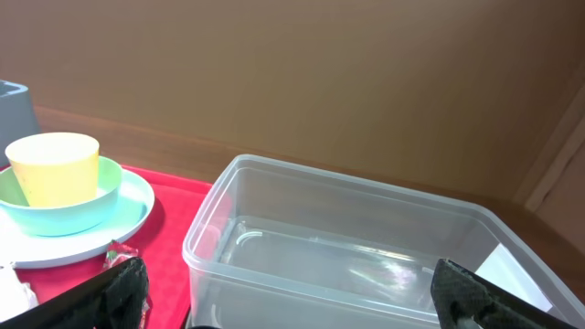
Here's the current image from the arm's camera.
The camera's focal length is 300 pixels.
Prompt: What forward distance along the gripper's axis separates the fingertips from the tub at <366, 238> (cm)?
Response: 24 cm

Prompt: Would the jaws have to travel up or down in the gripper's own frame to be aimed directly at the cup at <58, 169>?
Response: down

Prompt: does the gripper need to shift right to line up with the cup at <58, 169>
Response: no

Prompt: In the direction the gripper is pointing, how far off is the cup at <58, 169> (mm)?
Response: 186 mm

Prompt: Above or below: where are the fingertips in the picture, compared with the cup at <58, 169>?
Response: below

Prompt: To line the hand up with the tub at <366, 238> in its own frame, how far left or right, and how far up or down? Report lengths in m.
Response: right by 0.10 m and down by 0.18 m

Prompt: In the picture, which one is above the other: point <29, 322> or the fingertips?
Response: the fingertips

